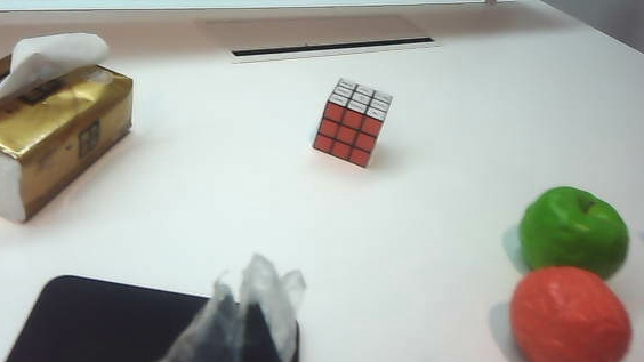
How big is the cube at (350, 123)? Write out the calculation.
Real size ≈ 7.7 cm
Endpoints: (338, 156), (365, 86)
Size in pixels = √((365 - 338)² + (156 - 86)²) = 75 px
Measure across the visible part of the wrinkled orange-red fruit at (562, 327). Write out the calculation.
Real size ≈ 6.9 cm
Endpoints: (528, 357), (608, 289)
Size in pixels = √((608 - 528)² + (357 - 289)²) = 105 px
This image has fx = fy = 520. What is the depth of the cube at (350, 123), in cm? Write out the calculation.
Depth = focal length · real size / size in pixels = 520 · 7.7 / 75 = 53.4 cm
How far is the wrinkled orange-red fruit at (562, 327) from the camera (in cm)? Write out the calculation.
Depth = focal length · real size / size in pixels = 520 · 6.9 / 105 = 34.2 cm
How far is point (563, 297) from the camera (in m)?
0.333
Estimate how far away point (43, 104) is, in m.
0.381
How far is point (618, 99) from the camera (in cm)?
81.3
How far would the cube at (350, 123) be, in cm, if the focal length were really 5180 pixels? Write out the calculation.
Depth = focal length · real size / size in pixels = 5180 · 7.7 / 75 = 531.8 cm
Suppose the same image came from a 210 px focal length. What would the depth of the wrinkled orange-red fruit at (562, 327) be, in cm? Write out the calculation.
Depth = focal length · real size / size in pixels = 210 · 6.9 / 105 = 13.8 cm
